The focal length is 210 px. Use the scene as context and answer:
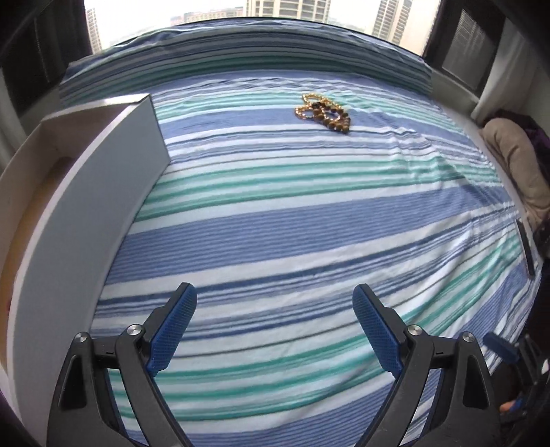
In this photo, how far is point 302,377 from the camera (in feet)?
0.468

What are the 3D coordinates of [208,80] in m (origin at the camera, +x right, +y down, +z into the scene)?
(-0.140, -0.319, 0.365)

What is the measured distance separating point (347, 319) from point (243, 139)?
0.821ft

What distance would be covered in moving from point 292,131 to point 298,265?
0.199m

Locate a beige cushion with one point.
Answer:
(516, 165)

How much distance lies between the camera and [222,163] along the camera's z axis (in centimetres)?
24.6

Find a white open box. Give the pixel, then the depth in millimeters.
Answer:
(113, 192), 157 millimeters

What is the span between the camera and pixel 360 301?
0.103 m

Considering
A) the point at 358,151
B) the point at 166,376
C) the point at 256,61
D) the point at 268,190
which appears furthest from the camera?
the point at 256,61

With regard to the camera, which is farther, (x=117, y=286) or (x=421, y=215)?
(x=421, y=215)

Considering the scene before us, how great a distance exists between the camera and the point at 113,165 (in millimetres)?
147

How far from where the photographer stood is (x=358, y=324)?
0.167 m

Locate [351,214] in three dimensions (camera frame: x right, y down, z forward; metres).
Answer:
(0.087, -0.015, 0.224)

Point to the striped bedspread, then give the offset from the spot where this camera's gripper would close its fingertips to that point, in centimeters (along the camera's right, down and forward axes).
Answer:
(309, 240), offset (3.6, -2.2, 7.5)

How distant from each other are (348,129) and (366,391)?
0.351 m

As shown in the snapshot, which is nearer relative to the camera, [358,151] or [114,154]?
[114,154]

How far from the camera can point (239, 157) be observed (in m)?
0.252

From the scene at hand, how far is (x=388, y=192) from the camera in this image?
248 millimetres

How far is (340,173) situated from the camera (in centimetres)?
25.4

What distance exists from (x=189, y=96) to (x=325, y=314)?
423 millimetres
